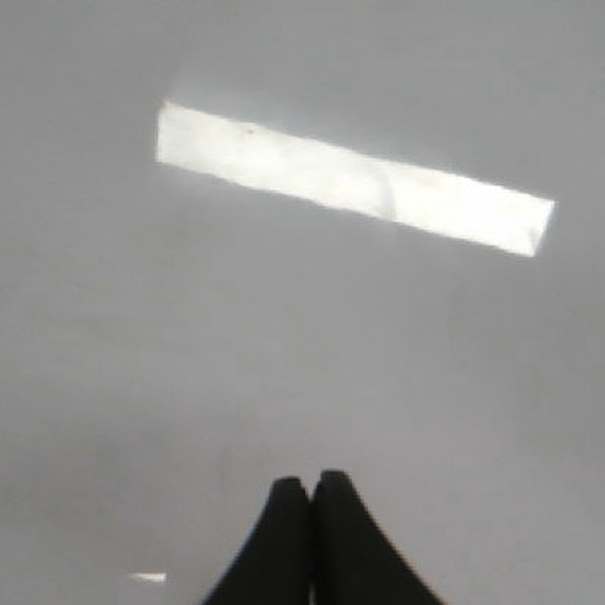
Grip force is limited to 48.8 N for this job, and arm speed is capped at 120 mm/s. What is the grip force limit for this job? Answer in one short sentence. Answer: The grip force limit is 48.8 N.
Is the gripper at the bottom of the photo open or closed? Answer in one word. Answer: Closed
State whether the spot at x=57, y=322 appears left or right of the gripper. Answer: Left.
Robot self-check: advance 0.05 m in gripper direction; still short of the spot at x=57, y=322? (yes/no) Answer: Yes.
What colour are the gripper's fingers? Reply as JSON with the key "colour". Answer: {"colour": "black"}
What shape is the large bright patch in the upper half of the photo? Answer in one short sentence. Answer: It is a long, narrow, slanted four-sided strip.
